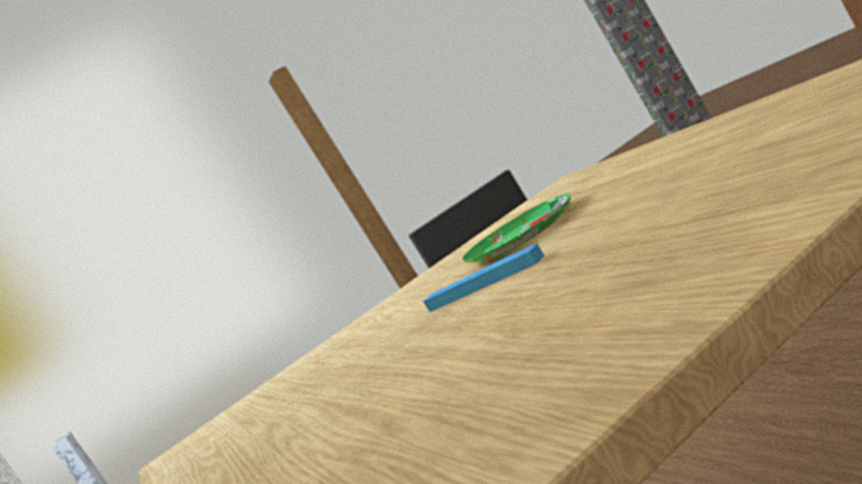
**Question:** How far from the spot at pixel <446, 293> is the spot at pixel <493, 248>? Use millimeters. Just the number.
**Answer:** 173

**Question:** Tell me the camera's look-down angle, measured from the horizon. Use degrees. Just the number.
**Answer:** 5

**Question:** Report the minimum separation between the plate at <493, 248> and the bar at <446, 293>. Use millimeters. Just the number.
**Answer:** 77

